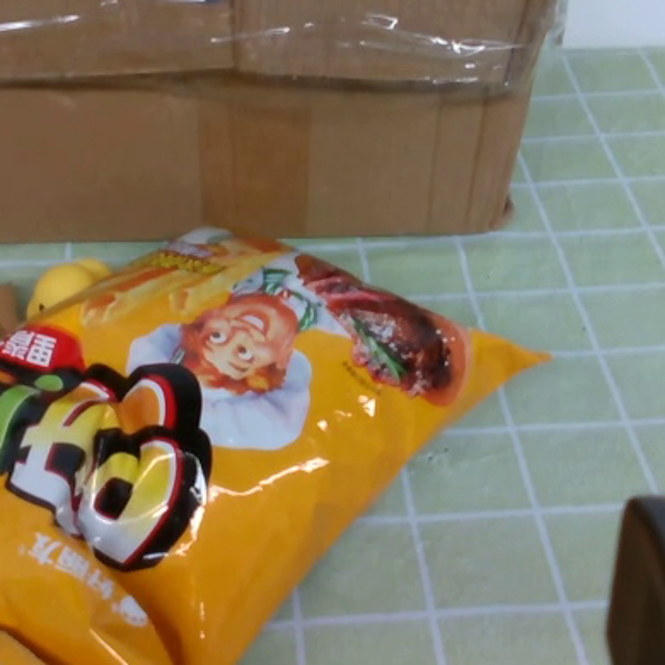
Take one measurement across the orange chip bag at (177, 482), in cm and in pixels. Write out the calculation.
Physical size ~ 12.9 cm
Edges: (24, 328), (287, 592)
Size in the image = sqrt((287 - 24)**2 + (592 - 328)**2) = 373 px
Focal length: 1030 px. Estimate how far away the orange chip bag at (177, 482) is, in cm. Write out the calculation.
Depth = focal length * physical size / size in the image = 1030 * 12.9 / 373 = 35.6 cm
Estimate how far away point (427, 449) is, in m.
0.430
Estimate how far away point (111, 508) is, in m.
0.327
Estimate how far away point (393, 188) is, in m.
0.502
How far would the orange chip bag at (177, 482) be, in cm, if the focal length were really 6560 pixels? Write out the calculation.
Depth = focal length * physical size / size in the image = 6560 * 12.9 / 373 = 226.9 cm
